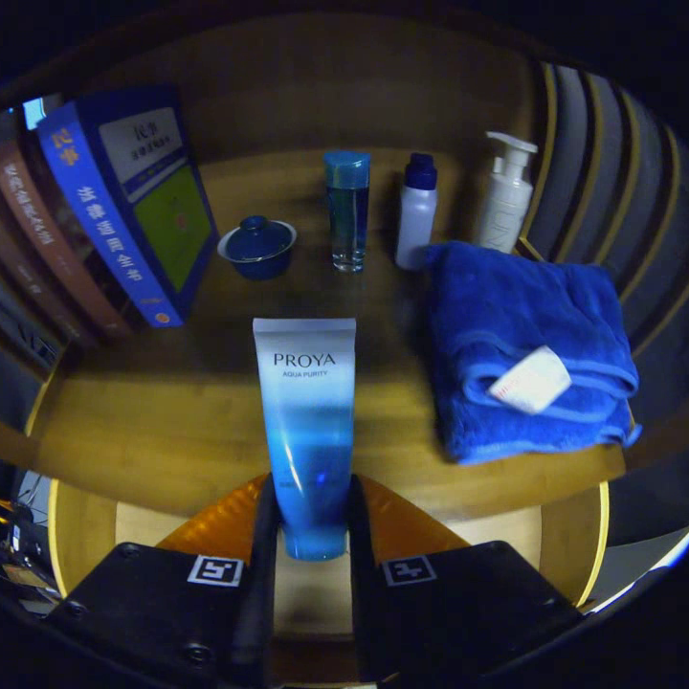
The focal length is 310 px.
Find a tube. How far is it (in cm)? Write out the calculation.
Location: (311, 412)
Edge pixels: (267, 439), (352, 439)
Span in pixels = 352 - 267 = 85 px
True span ≈ 3.1 cm
Depth = focal length * true span / span in pixels = 310 * 3.1 / 85 = 11.3 cm
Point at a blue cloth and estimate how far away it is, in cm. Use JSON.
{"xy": [515, 304], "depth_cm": 17.2}
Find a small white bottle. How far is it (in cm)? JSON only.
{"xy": [417, 213], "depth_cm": 23.7}
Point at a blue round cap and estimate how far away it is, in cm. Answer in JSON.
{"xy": [344, 161], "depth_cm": 19.4}
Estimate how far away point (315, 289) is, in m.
0.297
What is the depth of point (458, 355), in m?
0.175
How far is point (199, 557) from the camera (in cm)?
6.4
